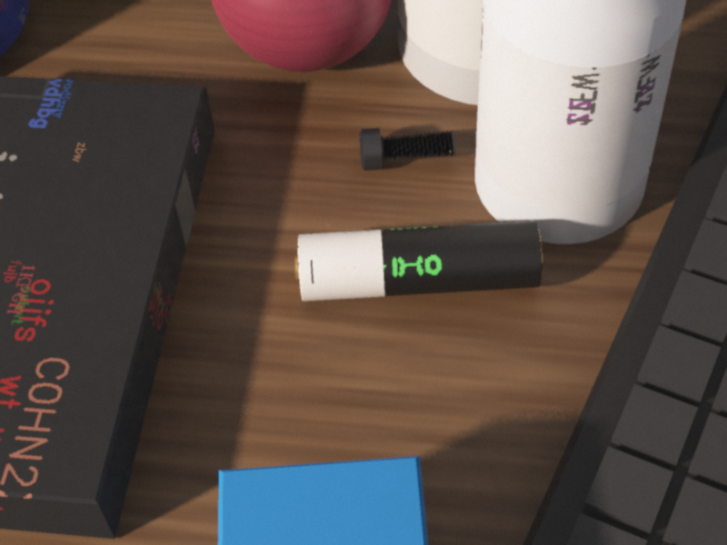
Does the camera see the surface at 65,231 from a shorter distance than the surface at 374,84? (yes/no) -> Yes
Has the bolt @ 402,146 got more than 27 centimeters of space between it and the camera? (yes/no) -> Yes
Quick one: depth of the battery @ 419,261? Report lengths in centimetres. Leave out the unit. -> 33.2
